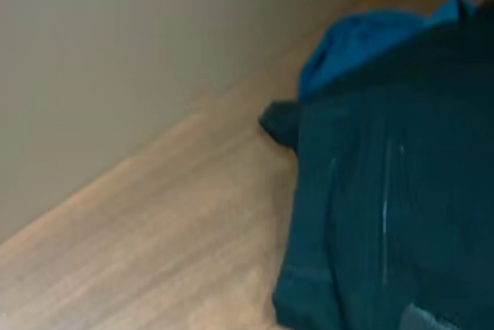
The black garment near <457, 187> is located 29 cm from the end effector's fingertips.
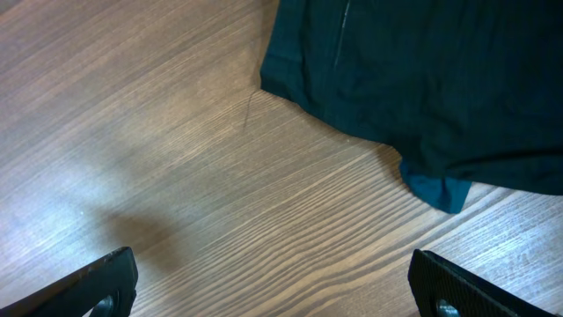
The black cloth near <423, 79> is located 30 cm from the end effector's fingertips.
